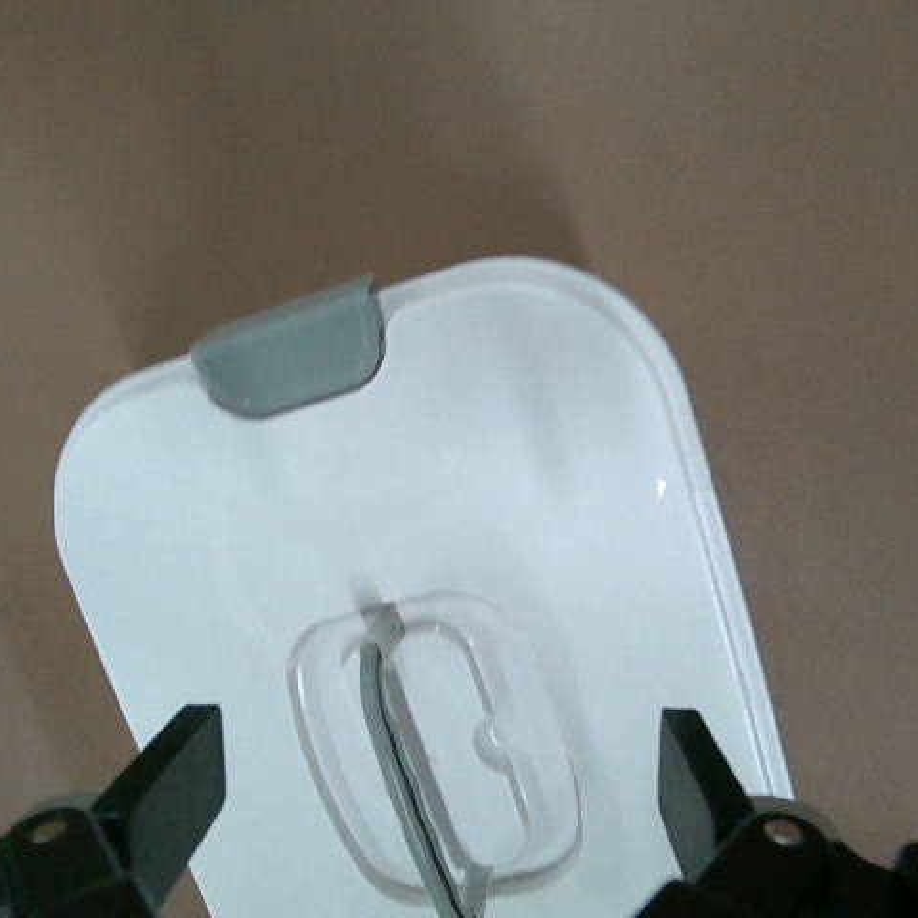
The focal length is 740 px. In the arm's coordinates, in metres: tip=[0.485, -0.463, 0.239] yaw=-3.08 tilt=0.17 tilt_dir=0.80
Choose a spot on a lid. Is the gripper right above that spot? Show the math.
Lid: at (454, 563)
Going straight down, the gripper lands at: (488, 602)
Offset right in the image: about -0.011 m
Offset up in the image: about 0.014 m
Image right, in the arm's axes = (cos(yaw), sin(yaw)) = (cos(-3.08), sin(-3.08)) = (-0.998, -0.062)
Image up, in the arm's axes = (-sin(yaw), cos(yaw)) = (0.062, -0.998)
Move = offset right * image right + offset up * image up = -0.011 * (-0.998, -0.062) + 0.014 * (0.062, -0.998) = (0.012, -0.013) m
New position = tip + move = (0.485, -0.463) + (0.012, -0.013) = (0.497, -0.476) m
Length of the move = sqrt(0.012^2 + (-0.013)^2) = 0.018 m
Lined up (within 0.02 m)? 0.018 < 0.02, so yes
